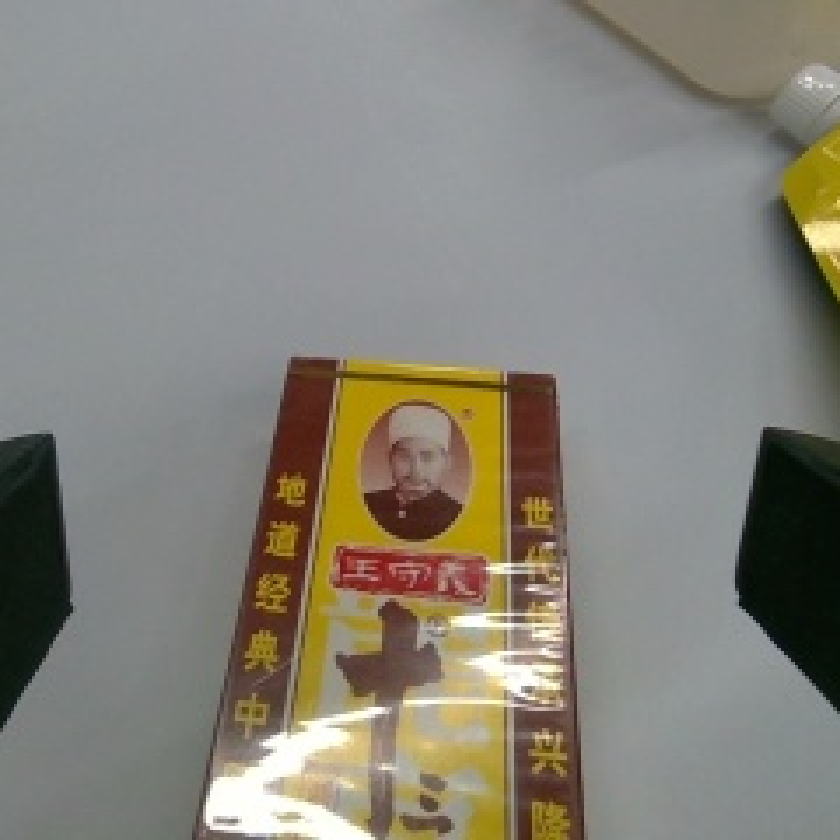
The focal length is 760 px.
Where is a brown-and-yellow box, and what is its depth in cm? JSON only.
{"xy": [397, 733], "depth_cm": 12.2}
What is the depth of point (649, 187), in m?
0.24
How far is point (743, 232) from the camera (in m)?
0.23
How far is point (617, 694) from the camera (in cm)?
14.7
